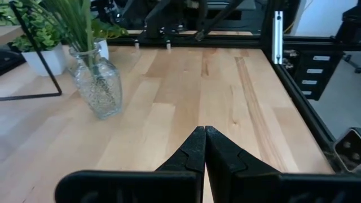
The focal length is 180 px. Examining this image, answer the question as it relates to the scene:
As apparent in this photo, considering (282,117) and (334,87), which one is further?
(334,87)

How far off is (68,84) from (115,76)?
0.213 metres

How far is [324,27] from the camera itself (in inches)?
106.22

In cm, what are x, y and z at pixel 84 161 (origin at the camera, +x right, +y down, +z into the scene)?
(-14.3, 8.5, 26.5)

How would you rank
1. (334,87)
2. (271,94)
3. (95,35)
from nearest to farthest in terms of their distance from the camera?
(271,94)
(95,35)
(334,87)

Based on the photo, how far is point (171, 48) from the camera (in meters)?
0.604

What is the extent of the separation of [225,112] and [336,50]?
1.590ft

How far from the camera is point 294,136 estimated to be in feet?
0.975

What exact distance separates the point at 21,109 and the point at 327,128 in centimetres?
57.1

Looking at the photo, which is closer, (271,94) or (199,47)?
(271,94)

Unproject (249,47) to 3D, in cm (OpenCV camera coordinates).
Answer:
(22.1, -18.2, 59.4)

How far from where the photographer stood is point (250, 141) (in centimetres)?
29.1

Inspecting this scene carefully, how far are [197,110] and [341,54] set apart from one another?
0.534 meters

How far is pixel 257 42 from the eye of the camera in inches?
23.28

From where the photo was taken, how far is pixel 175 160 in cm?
6.4

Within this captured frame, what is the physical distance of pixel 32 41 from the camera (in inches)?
13.21

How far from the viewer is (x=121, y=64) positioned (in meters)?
0.518
